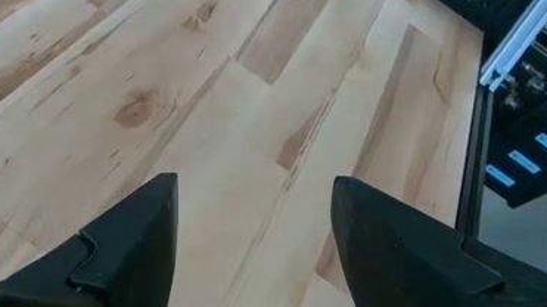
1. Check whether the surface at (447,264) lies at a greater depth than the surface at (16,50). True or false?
false
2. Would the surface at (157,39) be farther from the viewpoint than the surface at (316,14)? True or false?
false
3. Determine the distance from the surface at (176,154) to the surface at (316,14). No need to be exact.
236 millimetres
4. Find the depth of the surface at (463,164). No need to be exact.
462 millimetres
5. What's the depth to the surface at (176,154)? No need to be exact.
317 millimetres
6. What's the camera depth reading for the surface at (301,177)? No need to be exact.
360 millimetres
